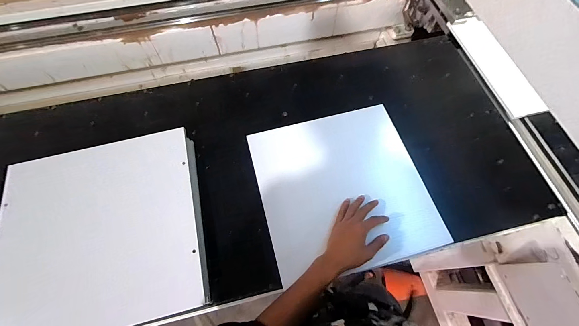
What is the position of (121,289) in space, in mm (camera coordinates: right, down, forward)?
(-840, 631, 1318)

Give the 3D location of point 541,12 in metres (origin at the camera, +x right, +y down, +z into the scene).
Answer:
(0.528, -0.315, 0.552)

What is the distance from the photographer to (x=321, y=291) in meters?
0.480

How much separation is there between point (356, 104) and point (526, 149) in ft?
1.495

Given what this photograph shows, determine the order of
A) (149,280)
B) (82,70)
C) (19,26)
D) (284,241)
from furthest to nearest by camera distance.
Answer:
1. (149,280)
2. (82,70)
3. (19,26)
4. (284,241)

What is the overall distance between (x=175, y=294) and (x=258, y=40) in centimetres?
152.2

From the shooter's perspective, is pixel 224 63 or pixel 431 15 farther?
pixel 224 63

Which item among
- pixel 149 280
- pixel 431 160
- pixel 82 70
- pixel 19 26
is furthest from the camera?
pixel 149 280

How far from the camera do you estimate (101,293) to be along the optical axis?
122.8cm

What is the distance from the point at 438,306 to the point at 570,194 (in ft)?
2.617

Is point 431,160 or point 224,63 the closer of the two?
point 431,160

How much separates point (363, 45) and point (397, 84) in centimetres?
52.6

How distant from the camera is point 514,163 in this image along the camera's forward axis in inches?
25.96

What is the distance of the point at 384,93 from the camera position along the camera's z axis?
2.461 feet

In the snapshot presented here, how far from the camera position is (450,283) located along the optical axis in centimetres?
123.5

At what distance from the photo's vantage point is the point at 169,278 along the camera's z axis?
5.253 ft

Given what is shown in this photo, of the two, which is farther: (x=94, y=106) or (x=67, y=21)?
(x=67, y=21)

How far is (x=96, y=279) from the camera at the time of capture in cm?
111.9

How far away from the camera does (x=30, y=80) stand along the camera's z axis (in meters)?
0.896

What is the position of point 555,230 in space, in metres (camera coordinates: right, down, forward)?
(0.615, 0.156, 0.610)

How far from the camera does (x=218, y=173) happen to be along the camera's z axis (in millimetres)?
639

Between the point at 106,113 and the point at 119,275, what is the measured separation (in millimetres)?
914

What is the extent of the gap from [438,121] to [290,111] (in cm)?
40.1
